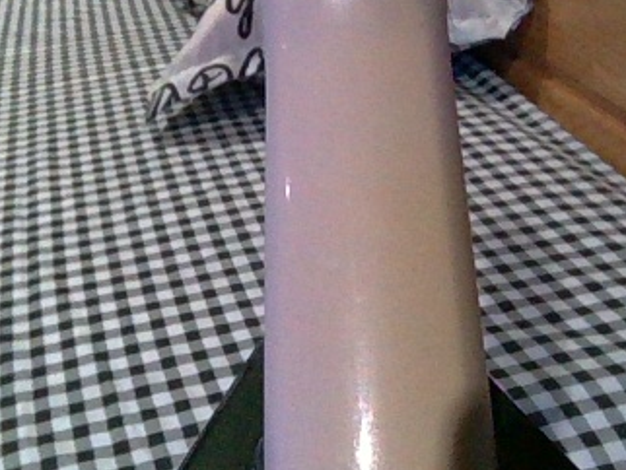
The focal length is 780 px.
Where along the depth axis is the point at 18,88, counting from the camera? Round it.

90 centimeters

Please report the distance between the lens and the point at 485,76. Round it.

86 centimeters

How far away from the viewer does the point at 352,202 sit? Round it.

8 centimeters

nearer the camera? the pale brush handle @ 362,113 or the point at 96,16

the pale brush handle @ 362,113

Give me the depth of the point at 420,395. Round it.

8 centimeters

The point at 525,125 or the point at 417,2, which one's closer?

the point at 417,2

